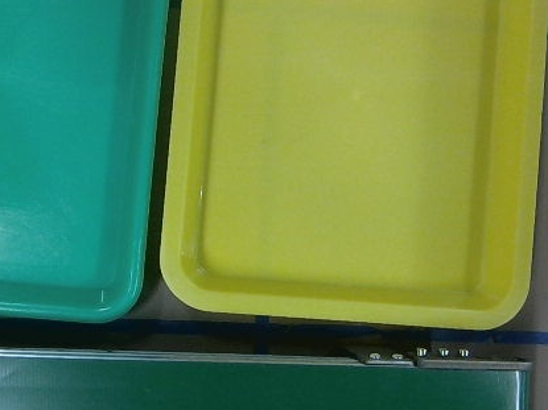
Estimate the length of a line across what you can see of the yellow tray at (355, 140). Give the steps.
True size ≈ 26.0 cm
Edges: (176, 98), (539, 121)
Apparent size = √((539 − 176)² + (121 − 98)²) = 364 px
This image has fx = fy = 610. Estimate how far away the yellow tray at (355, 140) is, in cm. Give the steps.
Depth = focal length × true size / apparent size = 610 × 26.0 / 364 = 43.6 cm
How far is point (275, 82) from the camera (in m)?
0.452
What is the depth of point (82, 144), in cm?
43.6
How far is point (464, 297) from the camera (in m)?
0.457
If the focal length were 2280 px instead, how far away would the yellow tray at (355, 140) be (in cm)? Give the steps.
Depth = focal length × true size / apparent size = 2280 × 26.0 / 364 = 162.9 cm
